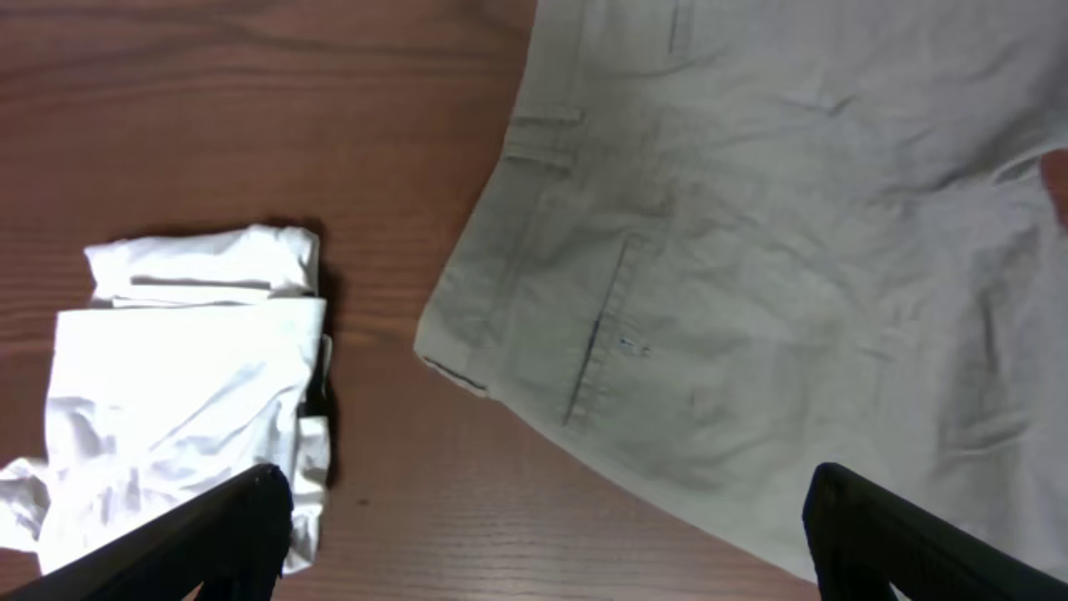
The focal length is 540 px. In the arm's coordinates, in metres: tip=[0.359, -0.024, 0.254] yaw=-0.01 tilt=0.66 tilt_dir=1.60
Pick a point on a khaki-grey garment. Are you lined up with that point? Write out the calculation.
Khaki-grey garment: at (751, 294)
Where the gripper would land if it went straight down: (547, 435)
Error right in the picture ≈ 0.138 m
Error up in the picture ≈ 0.093 m
Picture right, in the arm's axes = (cos(yaw), sin(yaw)) = (cos(-0.01), sin(-0.01)) = (1.000, -0.010)
Picture up, in the arm's axes = (-sin(yaw), cos(yaw)) = (0.010, 1.000)
Move = error right × picture right + error up × picture up = 0.138 × (1.000, -0.010) + 0.093 × (0.010, 1.000) = (0.139, 0.092) m
Target = tip + move = (0.359, -0.024) + (0.139, 0.092) = (0.498, 0.068) m
Distance to move = √(0.139² + 0.092²) = 0.167 m
Lined up (within 0.02 m)? 0.167 ≥ 0.02, so no
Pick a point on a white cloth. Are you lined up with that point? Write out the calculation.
White cloth: at (179, 381)
Where the gripper would land if it went straight down: (547, 435)
Error right in the picture ≈ -0.223 m
Error up in the picture ≈ 0.029 m
Picture right, in the arm's axes = (cos(yaw), sin(yaw)) = (cos(-0.01), sin(-0.01)) = (1.000, -0.010)
Picture up, in the arm's axes = (-sin(yaw), cos(yaw)) = (0.010, 1.000)
Move = error right × picture right + error up × picture up = -0.223 × (1.000, -0.010) + 0.029 × (0.010, 1.000) = (-0.223, 0.031) m
Target = tip + move = (0.359, -0.024) + (-0.223, 0.031) = (0.136, 0.007) m
Distance to move = √((-0.223)² + 0.031²) = 0.225 m
Lined up (within 0.02 m)? 0.225 ≥ 0.02, so no
